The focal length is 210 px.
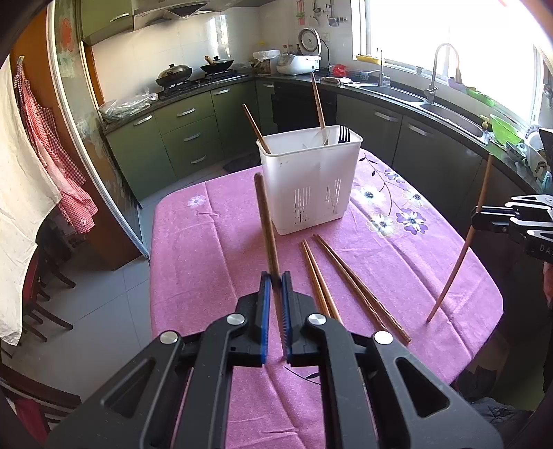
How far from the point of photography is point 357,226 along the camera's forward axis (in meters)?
0.363

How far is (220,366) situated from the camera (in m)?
0.055

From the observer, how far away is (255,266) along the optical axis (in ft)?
1.063

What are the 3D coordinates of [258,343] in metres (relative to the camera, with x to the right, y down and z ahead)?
(-0.006, 0.044, 0.071)

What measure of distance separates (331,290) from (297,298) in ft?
0.695

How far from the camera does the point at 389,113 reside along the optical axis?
0.764m

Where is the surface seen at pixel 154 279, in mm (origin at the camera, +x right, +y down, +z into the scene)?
(-205, 91, 316)

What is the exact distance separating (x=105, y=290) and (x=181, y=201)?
122.4 cm

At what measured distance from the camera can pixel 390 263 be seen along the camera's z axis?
305mm

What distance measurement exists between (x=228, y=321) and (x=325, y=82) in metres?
1.303

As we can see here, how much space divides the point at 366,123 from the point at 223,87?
44.87 inches

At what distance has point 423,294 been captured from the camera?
0.847 feet

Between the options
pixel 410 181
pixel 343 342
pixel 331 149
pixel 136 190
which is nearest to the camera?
pixel 343 342

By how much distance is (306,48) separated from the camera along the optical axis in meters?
1.235

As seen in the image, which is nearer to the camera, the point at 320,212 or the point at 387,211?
the point at 320,212

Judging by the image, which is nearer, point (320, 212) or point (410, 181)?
point (320, 212)

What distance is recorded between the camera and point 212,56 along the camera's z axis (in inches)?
60.06

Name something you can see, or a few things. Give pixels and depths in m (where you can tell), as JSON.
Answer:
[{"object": "pink tablecloth", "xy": [207, 249], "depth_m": 0.355}, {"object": "white holder", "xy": [307, 187], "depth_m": 0.295}, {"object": "wooden chopstick", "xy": [266, 221]}]
